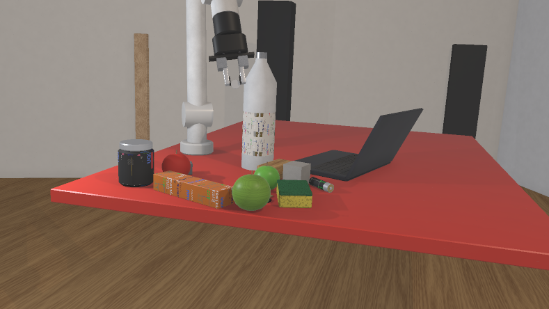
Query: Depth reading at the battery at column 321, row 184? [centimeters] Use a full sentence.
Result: From the lens, the battery at column 321, row 184 is about 107.6 cm away.
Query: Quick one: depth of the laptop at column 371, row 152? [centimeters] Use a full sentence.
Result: From the viewpoint of this photo, the laptop at column 371, row 152 is 118.6 cm away.
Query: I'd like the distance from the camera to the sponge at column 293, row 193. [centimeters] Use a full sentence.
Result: By my estimate, the sponge at column 293, row 193 is 94.0 cm from the camera.
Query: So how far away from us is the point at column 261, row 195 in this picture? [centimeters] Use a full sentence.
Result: In this image, the depth of the point at column 261, row 195 is roughly 89.0 cm.
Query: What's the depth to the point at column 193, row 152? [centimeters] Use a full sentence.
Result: From where the picture was taken, the point at column 193, row 152 is about 138.9 cm away.
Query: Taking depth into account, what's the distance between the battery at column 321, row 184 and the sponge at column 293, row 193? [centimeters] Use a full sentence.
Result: The direct distance between the battery at column 321, row 184 and the sponge at column 293, row 193 works out to 15.3 cm.
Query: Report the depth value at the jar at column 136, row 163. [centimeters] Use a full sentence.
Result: Relative to the camera, the jar at column 136, row 163 sits at a depth of 102.9 cm.
